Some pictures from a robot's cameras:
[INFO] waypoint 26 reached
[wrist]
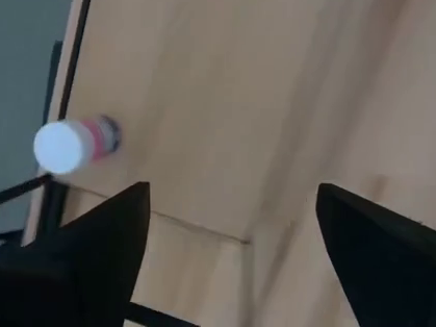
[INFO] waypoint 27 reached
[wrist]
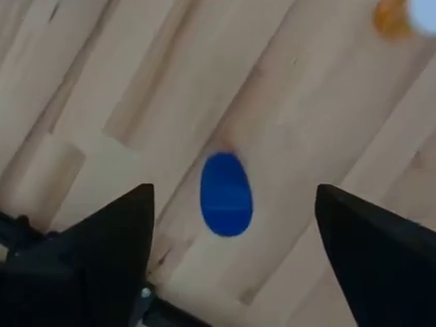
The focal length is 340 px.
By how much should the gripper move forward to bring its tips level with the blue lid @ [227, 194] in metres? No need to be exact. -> 0.12 metres or so.
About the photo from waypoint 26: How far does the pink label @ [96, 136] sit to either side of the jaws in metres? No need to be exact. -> Best guess: 0.10 metres left.
